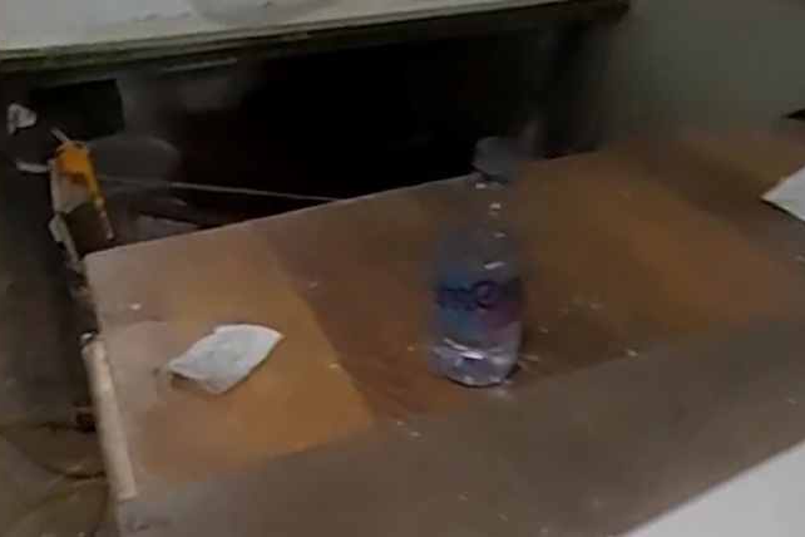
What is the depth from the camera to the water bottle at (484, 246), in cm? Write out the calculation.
Opposite edges: (482, 138), (482, 387)
True size parallel to the image plane ≈ 18.1 cm
Apparent size = 387 - 138 = 249 px
Focal length ≈ 800 px
Distance from the camera = focal length * true size / apparent size = 800 * 18.1 / 249 = 58.2 cm
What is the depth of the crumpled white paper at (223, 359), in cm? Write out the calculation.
Opposite edges: (165, 368), (282, 335)
True size parallel to the image plane ≈ 9.7 cm
Apparent size = sqrt((282 - 165)^2 + (368 - 335)^2) = 122 px
Distance from the camera = focal length * true size / apparent size = 800 * 9.7 / 122 = 63.6 cm
